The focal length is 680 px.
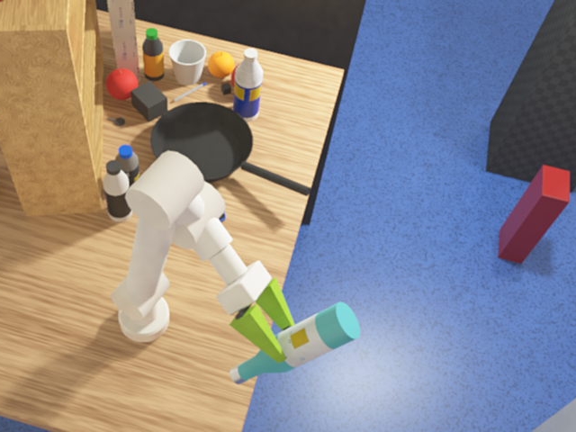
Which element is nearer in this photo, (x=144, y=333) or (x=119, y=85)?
(x=144, y=333)

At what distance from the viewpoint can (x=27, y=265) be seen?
4.516 ft

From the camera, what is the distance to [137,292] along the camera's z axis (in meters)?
1.176

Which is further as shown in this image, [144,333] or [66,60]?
[144,333]

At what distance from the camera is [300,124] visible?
1688 millimetres

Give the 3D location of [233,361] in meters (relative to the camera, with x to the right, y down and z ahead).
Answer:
(-0.106, 0.283, 1.312)

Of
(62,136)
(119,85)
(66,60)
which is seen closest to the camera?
(66,60)

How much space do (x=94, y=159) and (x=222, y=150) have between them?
0.300 m

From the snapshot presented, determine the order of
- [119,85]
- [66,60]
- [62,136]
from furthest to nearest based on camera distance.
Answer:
[119,85] > [62,136] > [66,60]

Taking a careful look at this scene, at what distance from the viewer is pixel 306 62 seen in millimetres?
1819

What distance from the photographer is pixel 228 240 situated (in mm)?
1034

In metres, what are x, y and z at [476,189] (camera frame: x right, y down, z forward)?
(0.786, -0.111, 2.860)

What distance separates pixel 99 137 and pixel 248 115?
14.29 inches

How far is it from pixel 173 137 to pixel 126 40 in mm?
254

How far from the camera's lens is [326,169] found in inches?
111.42

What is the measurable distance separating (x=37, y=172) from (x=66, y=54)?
323mm

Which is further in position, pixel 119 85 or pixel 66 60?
pixel 119 85

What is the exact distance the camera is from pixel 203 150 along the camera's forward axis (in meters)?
1.600

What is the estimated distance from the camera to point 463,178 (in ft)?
9.470

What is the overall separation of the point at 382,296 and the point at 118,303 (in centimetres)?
145.1

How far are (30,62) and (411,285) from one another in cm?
178.1

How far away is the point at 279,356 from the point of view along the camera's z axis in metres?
1.035

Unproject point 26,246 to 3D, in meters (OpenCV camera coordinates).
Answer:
(-0.553, 0.064, 1.403)
